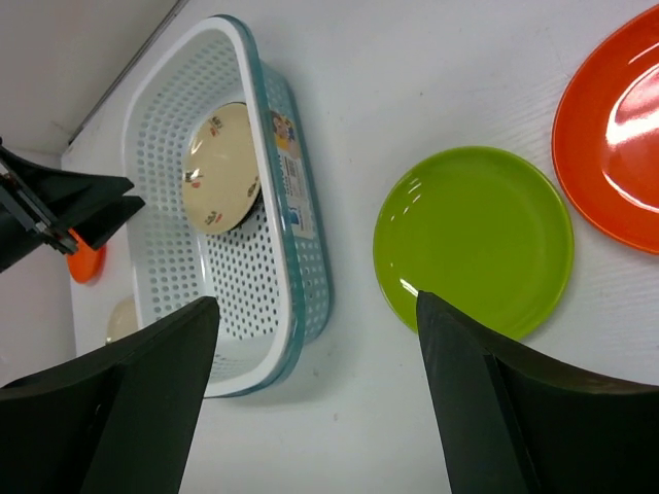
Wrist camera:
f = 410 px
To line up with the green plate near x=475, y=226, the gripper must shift right.
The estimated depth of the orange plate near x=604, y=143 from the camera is 10 inches.
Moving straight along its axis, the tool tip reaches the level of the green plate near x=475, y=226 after 5 inches.
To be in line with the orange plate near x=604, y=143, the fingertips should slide 7 inches right.
